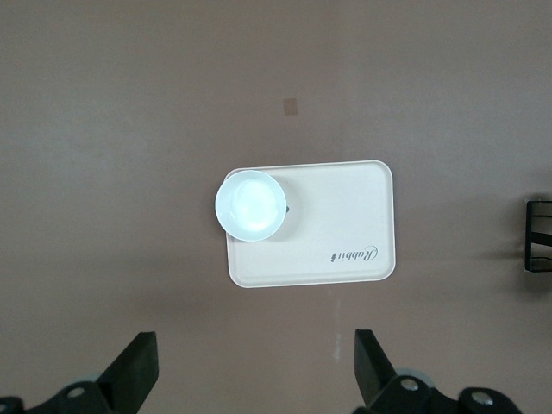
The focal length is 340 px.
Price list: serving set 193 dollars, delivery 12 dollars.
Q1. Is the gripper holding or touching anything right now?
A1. No, the gripper isn't holding or touching anything.

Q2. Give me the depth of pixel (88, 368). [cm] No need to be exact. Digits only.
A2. 64

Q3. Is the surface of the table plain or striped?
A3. Plain

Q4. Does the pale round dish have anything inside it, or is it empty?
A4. The pale round dish looks empty.

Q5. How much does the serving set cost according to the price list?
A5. The serving set costs 193 dollars.

